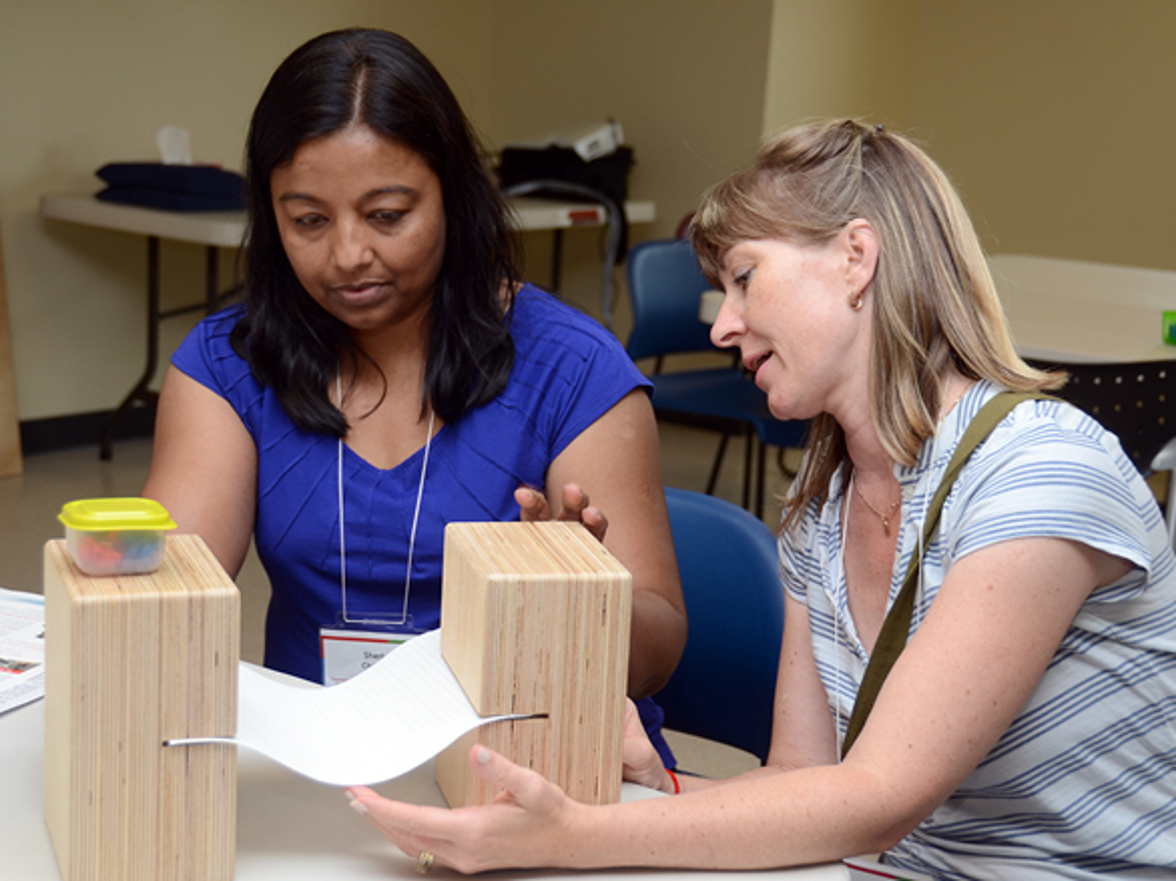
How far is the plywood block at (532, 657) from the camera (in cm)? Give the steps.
Edges: (491, 523), (482, 804)
Actual span ~ 18.4 cm
Span in pixels = sqrt((491 - 482)**2 + (804 - 523)**2) = 281 px
Focal length ~ 1260 px
Distance = focal length * actual span / span in pixels = 1260 * 18.4 / 281 = 82.5 cm
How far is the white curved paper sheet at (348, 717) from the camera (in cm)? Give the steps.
Edges: (166, 746), (533, 717)
Actual span ~ 25.5 cm
Span in pixels = sqrt((533 - 166)**2 + (746 - 717)**2) = 368 px
Distance = focal length * actual span / span in pixels = 1260 * 25.5 / 368 = 87.3 cm
